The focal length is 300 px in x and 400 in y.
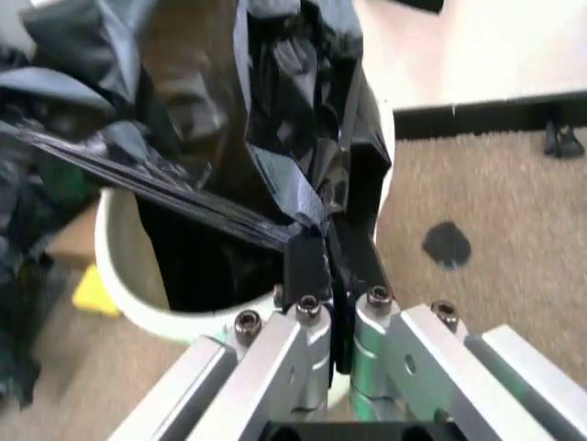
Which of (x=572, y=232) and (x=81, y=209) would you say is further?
(x=81, y=209)

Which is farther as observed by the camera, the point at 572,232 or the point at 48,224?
the point at 48,224

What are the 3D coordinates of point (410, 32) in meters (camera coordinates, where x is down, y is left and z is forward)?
(-0.228, -0.194, 0.473)

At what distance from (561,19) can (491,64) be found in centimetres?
8.6

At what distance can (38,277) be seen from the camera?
58.5 cm

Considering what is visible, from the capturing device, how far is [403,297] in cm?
43.8

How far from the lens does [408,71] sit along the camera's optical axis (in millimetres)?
511

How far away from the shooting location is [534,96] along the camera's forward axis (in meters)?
0.492

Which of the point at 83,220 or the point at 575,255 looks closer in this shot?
the point at 575,255

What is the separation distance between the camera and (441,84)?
1.678ft

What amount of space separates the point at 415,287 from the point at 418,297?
0.013 metres

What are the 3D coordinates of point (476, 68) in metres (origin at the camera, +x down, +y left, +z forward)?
(-0.188, -0.305, 0.480)

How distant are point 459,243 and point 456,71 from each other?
0.216 m

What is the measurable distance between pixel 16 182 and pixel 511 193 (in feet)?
2.990

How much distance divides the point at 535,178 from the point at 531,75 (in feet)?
0.403

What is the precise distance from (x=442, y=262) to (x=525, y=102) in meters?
0.267

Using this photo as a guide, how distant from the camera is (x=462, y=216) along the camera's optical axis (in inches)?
18.87

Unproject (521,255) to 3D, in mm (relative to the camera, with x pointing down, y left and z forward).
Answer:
(35, -333, 422)

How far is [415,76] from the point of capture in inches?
20.25

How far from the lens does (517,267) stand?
41.6 centimetres

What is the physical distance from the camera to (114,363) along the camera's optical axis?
0.506m
